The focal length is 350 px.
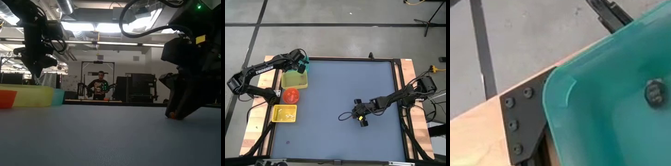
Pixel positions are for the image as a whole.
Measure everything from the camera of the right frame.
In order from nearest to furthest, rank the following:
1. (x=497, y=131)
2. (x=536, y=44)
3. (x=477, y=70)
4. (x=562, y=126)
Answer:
(x=562, y=126), (x=497, y=131), (x=536, y=44), (x=477, y=70)

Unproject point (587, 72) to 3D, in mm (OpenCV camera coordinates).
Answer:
(17, -6, 217)

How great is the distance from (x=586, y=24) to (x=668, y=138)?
1.15m

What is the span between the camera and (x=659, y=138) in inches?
8.82

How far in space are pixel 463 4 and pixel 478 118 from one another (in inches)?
62.38

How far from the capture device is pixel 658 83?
0.732ft

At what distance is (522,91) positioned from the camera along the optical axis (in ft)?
0.93

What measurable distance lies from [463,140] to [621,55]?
0.666 ft

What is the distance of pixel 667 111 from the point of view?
0.23 metres

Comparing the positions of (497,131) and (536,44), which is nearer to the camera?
(497,131)

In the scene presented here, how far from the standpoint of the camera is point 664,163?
0.715ft

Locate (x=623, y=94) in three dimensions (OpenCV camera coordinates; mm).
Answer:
(45, 8, 243)

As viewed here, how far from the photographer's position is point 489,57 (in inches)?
64.11

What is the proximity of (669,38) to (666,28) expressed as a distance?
0.01 metres

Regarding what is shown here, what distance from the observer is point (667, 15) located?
0.18 m

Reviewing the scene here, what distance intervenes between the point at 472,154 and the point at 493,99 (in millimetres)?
55

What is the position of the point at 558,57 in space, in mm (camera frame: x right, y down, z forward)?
(1, -94, 1384)

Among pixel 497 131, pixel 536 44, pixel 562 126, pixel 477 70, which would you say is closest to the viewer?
pixel 562 126

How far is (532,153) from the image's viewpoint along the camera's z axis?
0.27 metres

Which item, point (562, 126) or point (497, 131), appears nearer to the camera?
point (562, 126)

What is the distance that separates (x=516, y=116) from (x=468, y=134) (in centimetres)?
8.5

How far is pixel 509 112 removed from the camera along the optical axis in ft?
0.95

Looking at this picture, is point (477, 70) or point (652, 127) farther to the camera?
point (477, 70)
